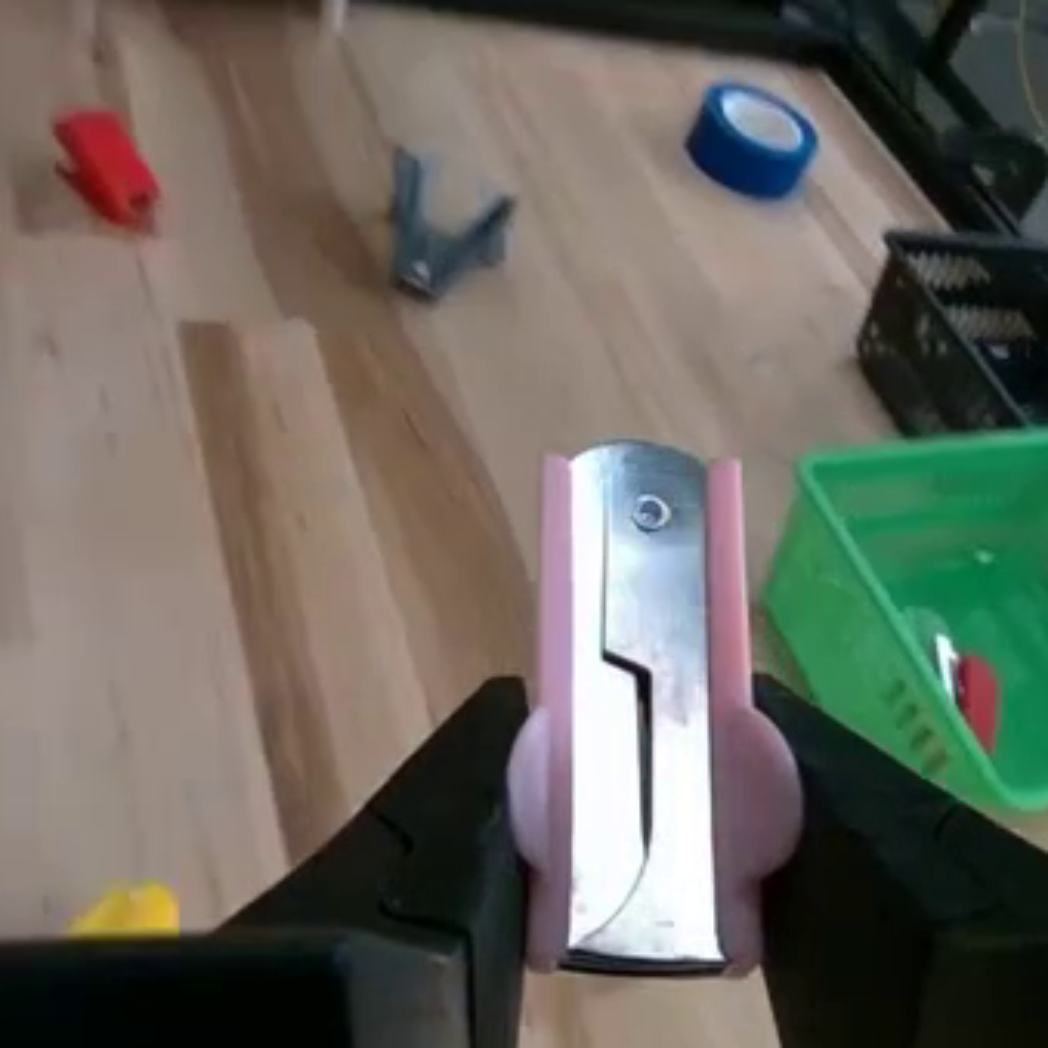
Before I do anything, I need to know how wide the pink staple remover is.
1.8 centimetres
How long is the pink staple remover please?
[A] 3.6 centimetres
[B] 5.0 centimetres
[B] 5.0 centimetres
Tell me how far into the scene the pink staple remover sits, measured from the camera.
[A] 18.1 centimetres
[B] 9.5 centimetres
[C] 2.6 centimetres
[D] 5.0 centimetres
[B] 9.5 centimetres
